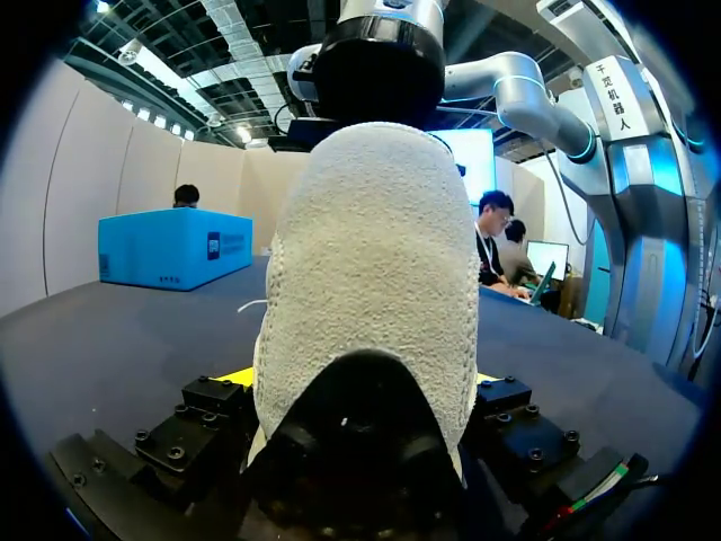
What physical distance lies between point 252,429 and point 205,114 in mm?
6214

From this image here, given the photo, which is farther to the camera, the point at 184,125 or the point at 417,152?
the point at 184,125

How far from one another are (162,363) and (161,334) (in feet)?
0.205

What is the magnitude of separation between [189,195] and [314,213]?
67.04 inches

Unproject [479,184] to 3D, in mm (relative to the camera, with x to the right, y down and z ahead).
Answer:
(914, -693, 1543)

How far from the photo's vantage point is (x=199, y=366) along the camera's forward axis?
0.468 feet

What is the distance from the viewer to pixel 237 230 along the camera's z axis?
0.539 metres

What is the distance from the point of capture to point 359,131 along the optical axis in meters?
0.065

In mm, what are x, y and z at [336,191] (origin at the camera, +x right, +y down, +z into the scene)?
(-6, -23, 61)

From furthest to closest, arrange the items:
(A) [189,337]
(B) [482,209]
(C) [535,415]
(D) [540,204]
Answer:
(D) [540,204] → (B) [482,209] → (A) [189,337] → (C) [535,415]

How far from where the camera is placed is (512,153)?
3123mm

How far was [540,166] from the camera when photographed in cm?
237.9

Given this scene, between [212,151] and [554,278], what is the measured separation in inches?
151.31

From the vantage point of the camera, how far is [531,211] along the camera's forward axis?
7.231ft

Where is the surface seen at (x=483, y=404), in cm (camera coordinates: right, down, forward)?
(4.0, 4.1, 6.0)

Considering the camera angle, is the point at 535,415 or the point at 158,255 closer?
the point at 535,415

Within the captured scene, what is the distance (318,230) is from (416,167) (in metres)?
0.033

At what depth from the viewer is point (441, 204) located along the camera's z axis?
0.061 m

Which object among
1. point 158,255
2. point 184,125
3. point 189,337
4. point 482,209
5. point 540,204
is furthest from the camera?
point 184,125

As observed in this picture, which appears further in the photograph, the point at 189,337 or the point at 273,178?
the point at 273,178

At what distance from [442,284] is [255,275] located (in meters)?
0.530

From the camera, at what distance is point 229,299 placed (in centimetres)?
32.2

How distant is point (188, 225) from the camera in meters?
0.316
